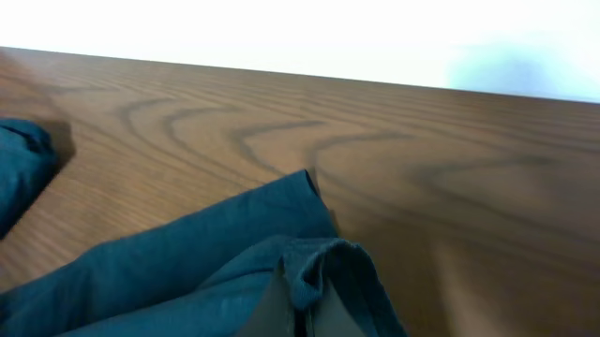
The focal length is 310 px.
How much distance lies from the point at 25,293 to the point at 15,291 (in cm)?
2.0

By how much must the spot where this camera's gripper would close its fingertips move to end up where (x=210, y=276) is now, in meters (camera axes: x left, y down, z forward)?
(0.074, 0.058, 0.163)

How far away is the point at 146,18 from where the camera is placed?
1.252 ft

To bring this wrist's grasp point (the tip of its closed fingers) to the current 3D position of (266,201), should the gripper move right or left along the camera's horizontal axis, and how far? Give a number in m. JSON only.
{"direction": "left", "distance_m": 0.029}

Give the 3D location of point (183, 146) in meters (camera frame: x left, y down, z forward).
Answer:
(0.135, -0.025, 0.361)

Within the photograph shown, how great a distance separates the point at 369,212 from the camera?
0.262 meters

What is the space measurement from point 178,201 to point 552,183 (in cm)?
33.8

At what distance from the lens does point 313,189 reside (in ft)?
0.932

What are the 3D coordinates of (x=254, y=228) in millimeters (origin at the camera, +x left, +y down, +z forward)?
(39, 56, 276)

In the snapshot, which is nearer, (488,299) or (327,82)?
(488,299)

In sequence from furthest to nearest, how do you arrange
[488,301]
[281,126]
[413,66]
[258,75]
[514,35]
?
[258,75] > [281,126] > [413,66] > [514,35] > [488,301]

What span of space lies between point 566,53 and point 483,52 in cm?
5.5

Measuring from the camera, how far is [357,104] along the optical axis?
321 millimetres

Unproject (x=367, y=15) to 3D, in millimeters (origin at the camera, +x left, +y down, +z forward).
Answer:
(-61, -132, 263)

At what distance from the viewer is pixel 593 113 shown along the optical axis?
251 millimetres

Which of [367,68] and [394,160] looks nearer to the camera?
[394,160]

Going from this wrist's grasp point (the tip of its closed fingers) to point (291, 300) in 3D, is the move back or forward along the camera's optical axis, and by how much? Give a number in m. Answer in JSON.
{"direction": "back", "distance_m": 0.029}

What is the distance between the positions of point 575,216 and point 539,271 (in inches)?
2.02

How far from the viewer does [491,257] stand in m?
0.221

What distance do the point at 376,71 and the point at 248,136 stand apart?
6.01 inches

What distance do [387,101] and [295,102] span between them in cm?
10.0

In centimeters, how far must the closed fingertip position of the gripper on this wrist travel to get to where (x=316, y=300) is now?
3.1

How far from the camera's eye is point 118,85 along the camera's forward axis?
463mm

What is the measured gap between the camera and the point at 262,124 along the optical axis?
34.3cm

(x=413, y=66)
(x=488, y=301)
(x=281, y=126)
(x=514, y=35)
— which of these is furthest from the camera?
(x=281, y=126)

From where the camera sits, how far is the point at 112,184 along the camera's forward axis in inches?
14.27

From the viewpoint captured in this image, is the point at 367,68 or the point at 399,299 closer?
the point at 399,299
